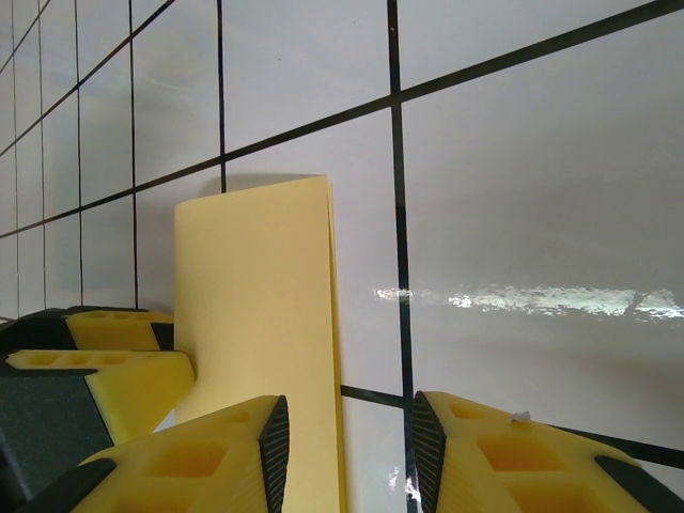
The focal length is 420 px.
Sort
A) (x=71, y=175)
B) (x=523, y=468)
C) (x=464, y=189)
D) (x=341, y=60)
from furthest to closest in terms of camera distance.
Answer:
(x=71, y=175)
(x=341, y=60)
(x=464, y=189)
(x=523, y=468)

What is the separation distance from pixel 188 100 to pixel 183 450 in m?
0.201

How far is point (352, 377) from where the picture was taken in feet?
0.500

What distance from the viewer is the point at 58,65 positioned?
368 mm

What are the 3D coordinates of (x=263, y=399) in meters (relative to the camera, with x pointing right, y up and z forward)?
(-0.016, -0.028, 0.085)

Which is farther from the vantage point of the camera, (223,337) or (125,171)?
(125,171)

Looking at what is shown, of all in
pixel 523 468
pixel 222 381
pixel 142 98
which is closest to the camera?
pixel 523 468

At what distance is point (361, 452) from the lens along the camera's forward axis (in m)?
0.149

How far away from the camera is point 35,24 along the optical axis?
0.408m

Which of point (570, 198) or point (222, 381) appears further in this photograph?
point (222, 381)

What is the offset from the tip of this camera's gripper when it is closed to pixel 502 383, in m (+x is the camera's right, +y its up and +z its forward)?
(0.043, 0.000, 0.024)

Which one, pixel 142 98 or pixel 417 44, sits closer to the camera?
pixel 417 44

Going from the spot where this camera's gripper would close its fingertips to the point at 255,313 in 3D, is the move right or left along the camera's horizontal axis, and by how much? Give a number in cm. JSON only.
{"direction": "left", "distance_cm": 3.8}

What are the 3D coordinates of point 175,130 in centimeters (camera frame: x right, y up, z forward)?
(-9.2, 7.2, 23.4)

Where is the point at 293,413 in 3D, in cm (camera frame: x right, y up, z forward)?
(-1.9, -6.1, 16.8)

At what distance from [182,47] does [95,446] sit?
7.84 inches

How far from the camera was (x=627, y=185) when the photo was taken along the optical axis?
0.319 ft

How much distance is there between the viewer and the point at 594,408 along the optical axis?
10.2 cm

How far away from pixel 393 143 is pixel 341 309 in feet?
0.201

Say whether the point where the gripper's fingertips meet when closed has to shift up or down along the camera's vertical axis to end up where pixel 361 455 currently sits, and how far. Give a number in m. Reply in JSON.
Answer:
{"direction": "down", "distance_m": 0.035}

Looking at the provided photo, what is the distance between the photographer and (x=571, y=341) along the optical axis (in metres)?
0.105

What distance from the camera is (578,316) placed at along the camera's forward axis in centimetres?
10.4

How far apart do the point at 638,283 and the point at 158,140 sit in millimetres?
244

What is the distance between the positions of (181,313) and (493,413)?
0.167 metres

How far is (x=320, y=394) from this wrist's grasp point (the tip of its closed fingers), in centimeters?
6.9

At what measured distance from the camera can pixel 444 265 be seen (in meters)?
0.128

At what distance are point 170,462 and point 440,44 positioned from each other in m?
0.130
